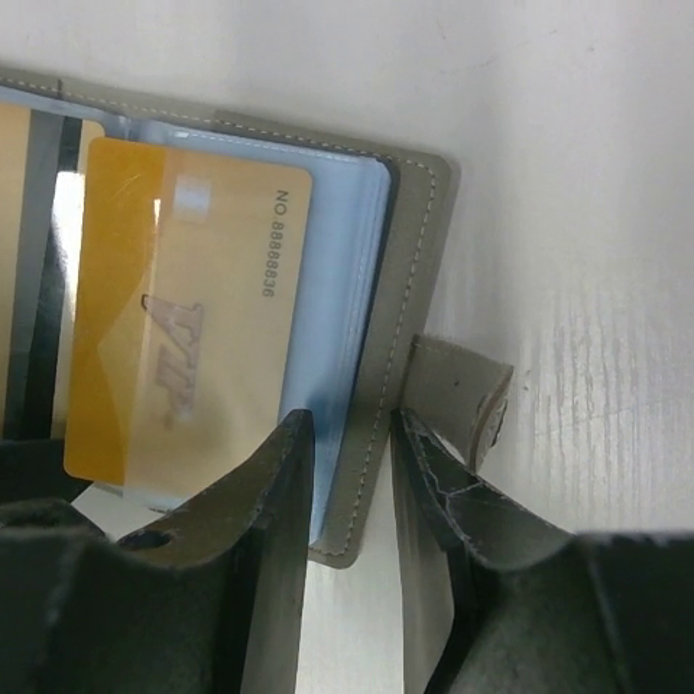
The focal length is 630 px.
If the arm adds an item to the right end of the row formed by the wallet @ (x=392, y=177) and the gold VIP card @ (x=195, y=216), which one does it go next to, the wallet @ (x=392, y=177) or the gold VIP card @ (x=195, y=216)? The wallet.
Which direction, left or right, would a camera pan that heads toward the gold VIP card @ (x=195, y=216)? Left.
